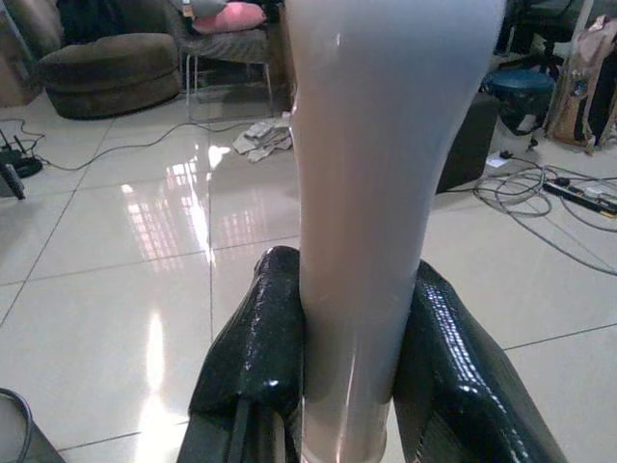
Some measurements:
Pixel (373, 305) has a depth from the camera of 6.4 cm.
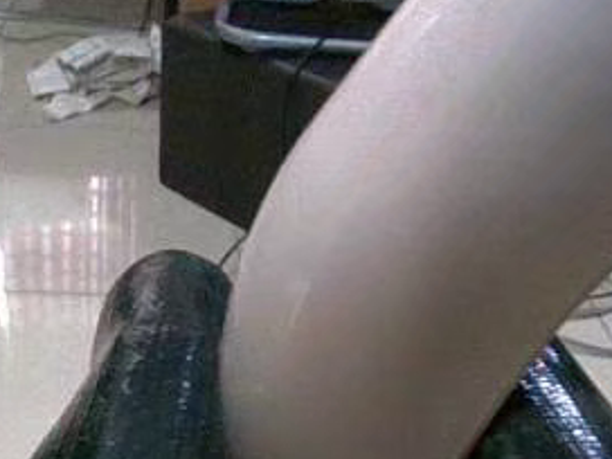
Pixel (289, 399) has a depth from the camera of 6.4 cm.
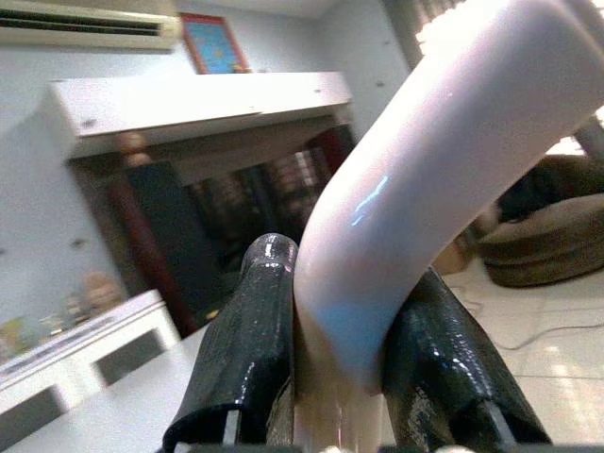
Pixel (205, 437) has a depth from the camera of 6.8 cm.
